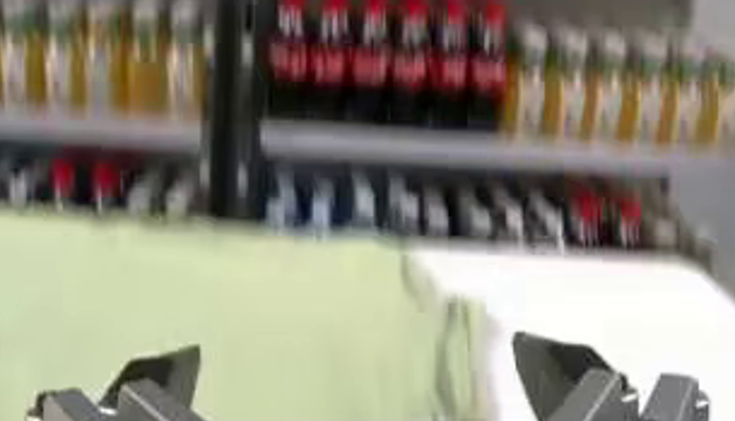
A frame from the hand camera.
### What's the z-distance of point <237, 140> from the camera, in m?
1.33

### Can you tell me which is farther away, point <237, 37> or point <690, 186>?
point <690, 186>

### Tell me how far into the scene point <603, 143> sits, measured from the camera. (in m)
1.39

### Is point <160, 87> at less than 0.7 metres from the camera?
No

### Along the viewing direction, how far away is point <524, 8>, in m?
1.49

### For this image, is point <712, 143> less than 3 metres away from the camera?
Yes

### What is the direct line distance between point <237, 140> and point <690, 186>, in m?
0.85

